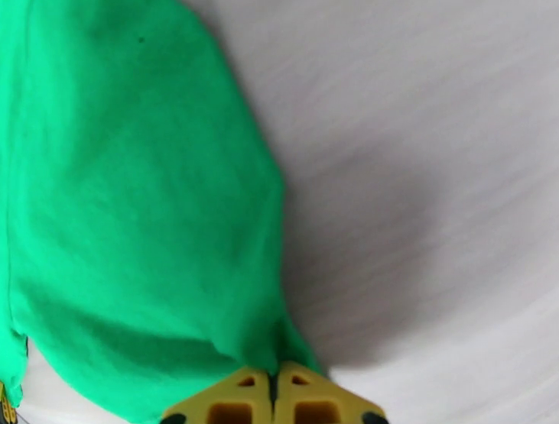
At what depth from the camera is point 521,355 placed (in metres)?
0.075

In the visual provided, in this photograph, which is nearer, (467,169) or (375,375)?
(467,169)

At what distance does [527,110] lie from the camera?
5.2 cm

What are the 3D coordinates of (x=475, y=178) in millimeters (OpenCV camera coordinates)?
(44, -8, 61)

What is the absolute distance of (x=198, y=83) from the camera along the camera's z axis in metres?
0.067

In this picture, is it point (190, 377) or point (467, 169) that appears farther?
point (190, 377)

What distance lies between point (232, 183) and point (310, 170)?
0.018 meters

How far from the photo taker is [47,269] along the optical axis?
0.334 feet

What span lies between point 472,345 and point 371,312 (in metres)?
0.037

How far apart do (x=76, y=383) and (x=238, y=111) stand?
0.151 metres

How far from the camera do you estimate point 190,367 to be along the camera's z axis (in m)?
0.098

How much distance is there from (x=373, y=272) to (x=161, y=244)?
56 mm

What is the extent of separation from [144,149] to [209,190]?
2.0 cm

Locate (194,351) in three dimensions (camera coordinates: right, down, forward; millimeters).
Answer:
(-28, 46, 97)

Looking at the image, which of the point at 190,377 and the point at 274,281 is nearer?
the point at 274,281

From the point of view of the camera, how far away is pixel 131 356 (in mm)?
103

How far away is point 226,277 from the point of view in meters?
0.082

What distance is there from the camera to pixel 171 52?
2.55 inches

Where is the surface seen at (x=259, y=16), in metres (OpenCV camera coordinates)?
(-0.004, -0.041, 0.059)

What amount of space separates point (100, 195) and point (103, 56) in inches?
1.56

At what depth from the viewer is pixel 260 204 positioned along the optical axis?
0.242ft
